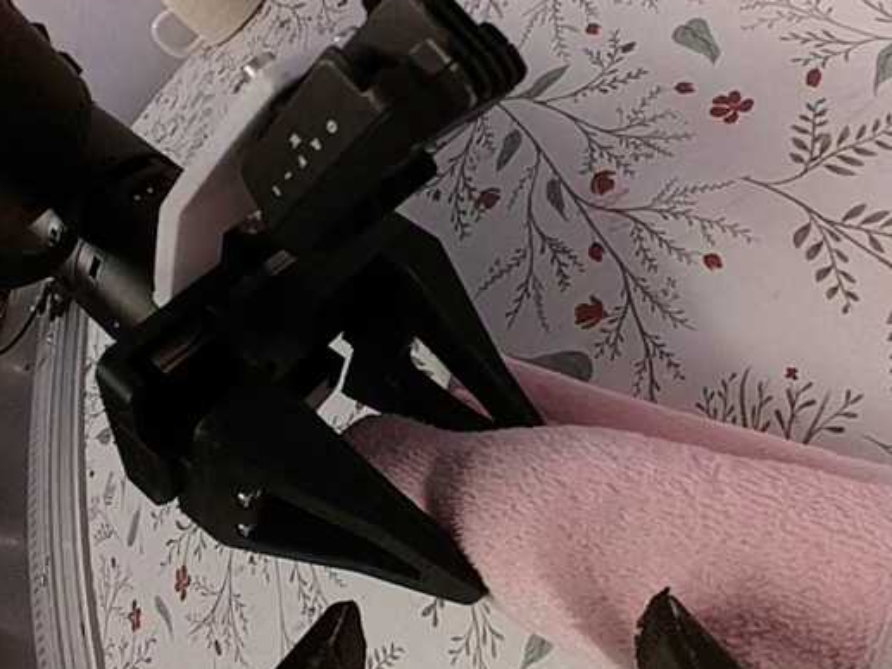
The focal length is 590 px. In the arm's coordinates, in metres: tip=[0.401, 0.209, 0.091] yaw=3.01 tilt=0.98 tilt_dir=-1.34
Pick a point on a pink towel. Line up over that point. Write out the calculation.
Pink towel: at (792, 556)
Spot straight below the gripper: (568, 617)
Gap right in the picture ≈ 0.049 m
Gap up in the picture ≈ 0.008 m
Picture right, in the arm's axes = (cos(yaw), sin(yaw)) = (cos(3.01), sin(3.01)) = (-0.991, 0.131)
Picture up, in the arm's axes = (-sin(yaw), cos(yaw)) = (-0.131, -0.991)
Move = gap right × picture right + gap up × picture up = 0.049 × (-0.991, 0.131) + 0.008 × (-0.131, -0.991) = (-0.050, -0.002) m
New position = tip + move = (0.401, 0.209) + (-0.050, -0.002) = (0.351, 0.207) m
Length of the move = √((-0.050)² + (-0.002)²) = 0.050 m
Lined up already (within 0.02 m)? 0.050 ≥ 0.02, so no
